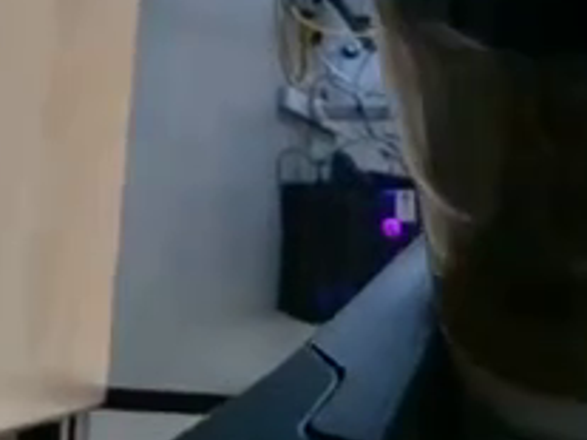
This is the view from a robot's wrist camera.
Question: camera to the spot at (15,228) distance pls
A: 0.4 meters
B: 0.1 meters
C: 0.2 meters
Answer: A: 0.4 meters

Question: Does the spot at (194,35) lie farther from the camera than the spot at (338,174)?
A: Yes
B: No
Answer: B: No

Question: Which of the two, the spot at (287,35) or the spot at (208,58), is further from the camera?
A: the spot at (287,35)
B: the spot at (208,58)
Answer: A: the spot at (287,35)

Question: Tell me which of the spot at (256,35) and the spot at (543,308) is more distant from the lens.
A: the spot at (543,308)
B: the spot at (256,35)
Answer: B: the spot at (256,35)

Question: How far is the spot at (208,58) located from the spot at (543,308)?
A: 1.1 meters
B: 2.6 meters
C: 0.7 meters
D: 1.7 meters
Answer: B: 2.6 meters

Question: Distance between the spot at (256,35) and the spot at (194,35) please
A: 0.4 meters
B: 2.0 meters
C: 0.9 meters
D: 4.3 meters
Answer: A: 0.4 meters

